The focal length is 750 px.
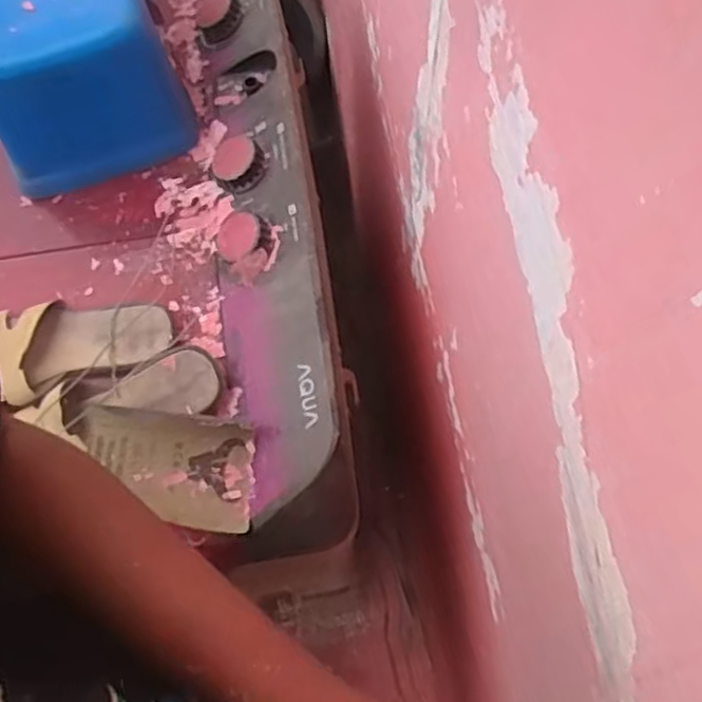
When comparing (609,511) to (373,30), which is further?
(373,30)

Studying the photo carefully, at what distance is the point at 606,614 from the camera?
1.232 feet

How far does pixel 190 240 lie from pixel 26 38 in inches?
9.72

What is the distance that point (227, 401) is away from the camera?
2.321 feet

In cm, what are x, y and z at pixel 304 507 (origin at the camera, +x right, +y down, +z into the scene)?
(-4.1, 13.3, 65.5)

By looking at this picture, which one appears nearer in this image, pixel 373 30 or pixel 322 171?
pixel 373 30

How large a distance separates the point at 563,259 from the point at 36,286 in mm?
589

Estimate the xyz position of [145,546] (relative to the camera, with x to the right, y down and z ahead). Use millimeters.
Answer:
(-110, 103, 404)

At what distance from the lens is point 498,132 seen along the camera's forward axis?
422 mm

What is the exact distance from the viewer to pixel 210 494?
26.25 inches

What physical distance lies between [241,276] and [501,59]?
39.3 centimetres

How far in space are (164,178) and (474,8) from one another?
0.47 m

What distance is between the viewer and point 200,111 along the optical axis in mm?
873

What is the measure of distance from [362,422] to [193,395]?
806 mm

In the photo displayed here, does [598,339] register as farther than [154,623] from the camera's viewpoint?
No

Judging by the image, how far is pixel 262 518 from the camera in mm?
656

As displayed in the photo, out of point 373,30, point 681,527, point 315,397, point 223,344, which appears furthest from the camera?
point 373,30

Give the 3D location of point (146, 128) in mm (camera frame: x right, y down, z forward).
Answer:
(-226, -245, 800)

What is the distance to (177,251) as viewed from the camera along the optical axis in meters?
0.78

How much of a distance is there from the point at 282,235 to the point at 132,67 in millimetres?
231

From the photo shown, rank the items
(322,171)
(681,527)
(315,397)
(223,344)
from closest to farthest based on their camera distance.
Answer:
1. (681,527)
2. (315,397)
3. (223,344)
4. (322,171)

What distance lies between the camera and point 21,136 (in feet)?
2.46

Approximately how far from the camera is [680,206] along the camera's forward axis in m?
0.25
